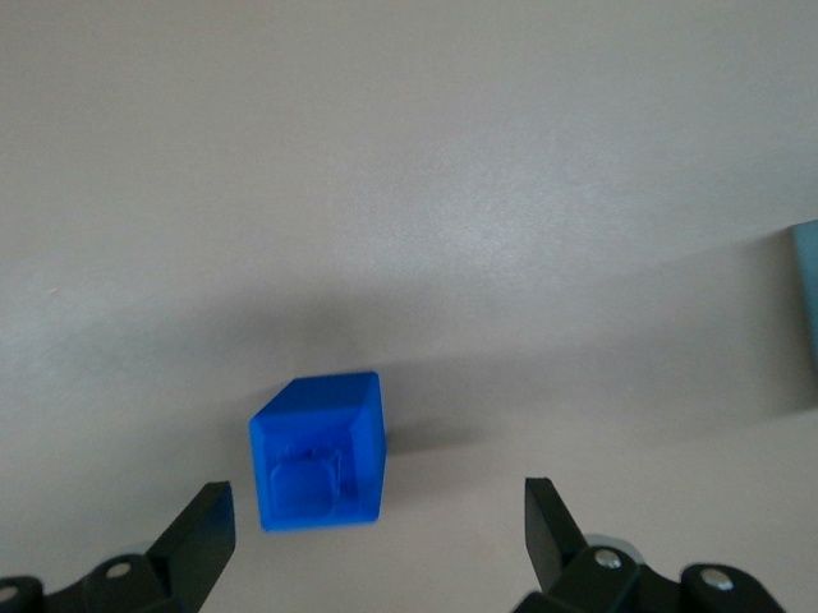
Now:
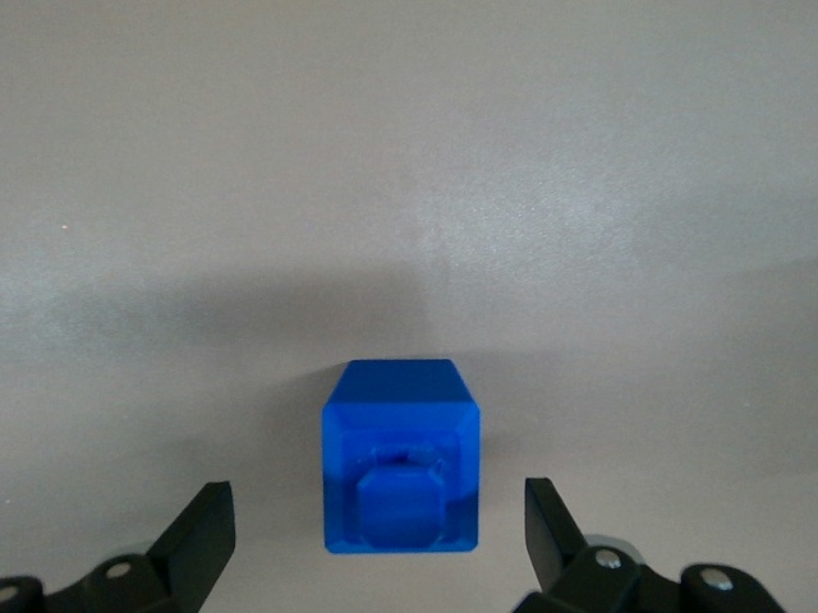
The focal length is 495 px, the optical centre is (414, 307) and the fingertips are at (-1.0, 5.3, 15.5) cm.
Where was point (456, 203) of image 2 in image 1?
[368, 242]
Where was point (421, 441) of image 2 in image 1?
[324, 439]
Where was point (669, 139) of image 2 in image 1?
[540, 173]
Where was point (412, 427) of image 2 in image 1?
[318, 429]
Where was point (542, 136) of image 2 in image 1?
[434, 180]
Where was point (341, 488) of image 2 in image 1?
[266, 481]
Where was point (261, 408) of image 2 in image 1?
[224, 423]
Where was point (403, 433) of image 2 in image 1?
[311, 434]
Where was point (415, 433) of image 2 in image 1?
[320, 434]
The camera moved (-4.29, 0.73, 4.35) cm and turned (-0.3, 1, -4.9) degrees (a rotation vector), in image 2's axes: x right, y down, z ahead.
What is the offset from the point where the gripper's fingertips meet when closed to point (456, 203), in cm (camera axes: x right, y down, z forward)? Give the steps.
In image 1: (368, 242)
Lens distortion: small
With the camera's turn undone = (368, 242) rotated by (0.3, -1, 4.9) degrees = (365, 235)
Shift in x = 365 - 456 = -91 px
Pixels from centre = 365 - 414 = -49 px
Depth = (focal length * move right - pixels from centre * move ahead) / shift = (495 * (-4.29) - (-49) * 4.35) / (-91) = (-2123.55 - (-213.15)) / (-91) = -1910.4 / (-91) = 21.0 cm
Right of the camera = (x - centre x) * depth / focal length = (456 - 414) * 21.0 / 495 = 1.8 cm
Down from the camera = (y - centre y) * depth / focal length = (203 - 307) * 21.0 / 495 = -4.4 cm
From the fingertips = (right, down, depth) - fingertips = (1.8, -4.4, 21.0) - (-1.0, 5.3, 15.5) = (2.8, -9.7, 5.5) cm
Is that point where the fingertips would close? no
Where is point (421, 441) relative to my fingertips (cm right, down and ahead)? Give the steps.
In image 1: (324, 439)
Lens distortion: small
With the camera's turn undone = (324, 439) rotated by (0.3, -1, 4.9) degrees = (304, 428)
Shift in x = 304 - 421 = -117 px
Pixels from centre = 304 - 414 = -110 px
Depth = (focal length * move right - pixels from centre * move ahead) / shift = (495 * (-4.29) - (-110) * 4.35) / (-117) = (-2123.55 - (-478.5)) / (-117) = -1645.05 / (-117) = 14.1 cm
Right of the camera = (x - centre x) * depth / focal length = (421 - 414) * 14.1 / 495 = 0.2 cm
Down from the camera = (y - centre y) * depth / focal length = (441 - 307) * 14.1 / 495 = 3.8 cm
From the fingertips = (right, down, depth) - fingertips = (0.2, 3.8, 14.1) - (-1.0, 5.3, 15.5) = (1.2, -1.5, -1.4) cm
Is that point where the fingertips would close? maybe
